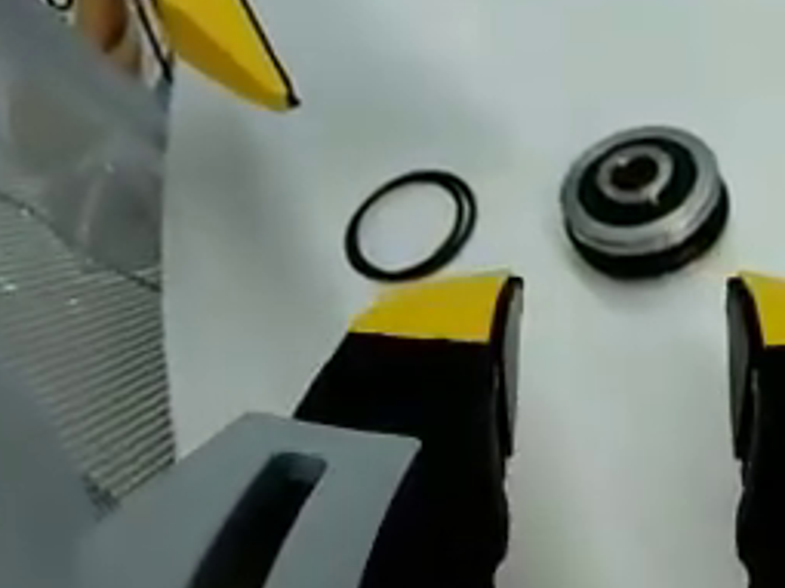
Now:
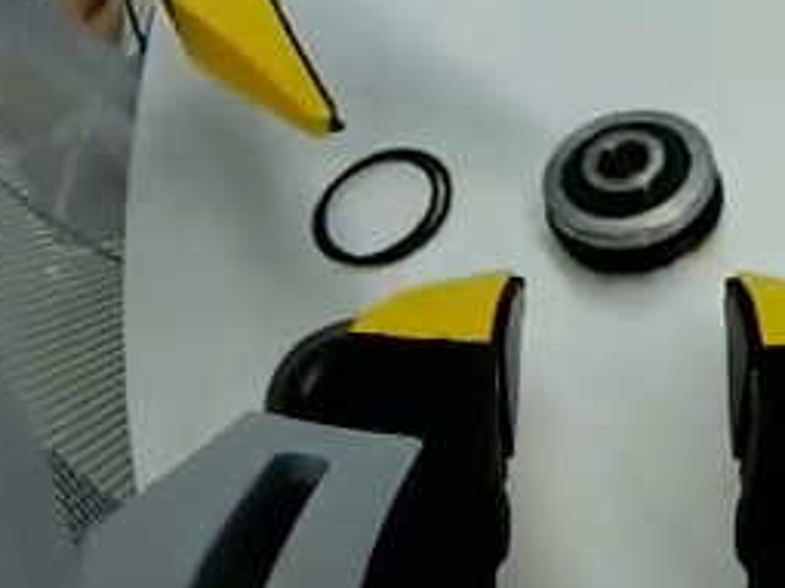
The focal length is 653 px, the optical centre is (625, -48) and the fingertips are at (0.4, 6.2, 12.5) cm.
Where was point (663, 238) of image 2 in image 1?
[672, 245]
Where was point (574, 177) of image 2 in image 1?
[589, 189]
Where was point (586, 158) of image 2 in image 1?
[600, 172]
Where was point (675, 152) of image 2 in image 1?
[683, 164]
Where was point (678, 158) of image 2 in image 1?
[685, 170]
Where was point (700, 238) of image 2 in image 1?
[707, 244]
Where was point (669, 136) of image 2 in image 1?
[677, 150]
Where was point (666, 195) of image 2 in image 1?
[675, 204]
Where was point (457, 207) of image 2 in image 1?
[480, 224]
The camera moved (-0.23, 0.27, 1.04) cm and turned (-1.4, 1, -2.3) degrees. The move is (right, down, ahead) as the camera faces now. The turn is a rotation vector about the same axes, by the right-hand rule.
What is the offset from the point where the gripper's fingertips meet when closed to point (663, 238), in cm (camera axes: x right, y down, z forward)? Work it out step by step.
Match in image 1: (672, 245)
Lens distortion: large, but it mostly cancels out here
Without the rotation = (672, 245) rotated by (1.4, -1, 2.3) degrees = (649, 227)
Shift in x = 649 - 663 = -14 px
Pixels from centre = 649 - 625 = 24 px
Depth = (focal length × move right - pixels from centre × move ahead) / shift = (653 × (-0.23) - 24 × 1.04) / (-14) = (-150.19 - 24.96) / (-14) = -175.15 / (-14) = 12.5 cm
Right of the camera ≈ 0.8 cm
Down from the camera ≈ 5.9 cm
Offset = (right, down, depth) - fingertips = (0.8, 5.9, 12.5) - (0.4, 6.2, 12.5) = (0.4, -0.3, 0.0) cm
If I closed now, would that point be between the fingertips? yes
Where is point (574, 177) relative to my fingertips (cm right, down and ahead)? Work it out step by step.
Match in image 1: (589, 189)
Lens distortion: small
Without the rotation = (589, 189) rotated by (1.4, -1, 2.3) degrees = (569, 170)
Shift in y = 170 - 177 = -7 px, too small to triangulate
Depth ≈ 14.9 cm
Right of the camera ≈ -1.2 cm
Down from the camera ≈ 5.4 cm
Offset = (right, down, depth) - fingertips = (-1.2, 5.4, 14.9) - (0.4, 6.2, 12.5) = (-1.6, -0.8, 2.4) cm
If I closed now, would that point be between the fingertips? no
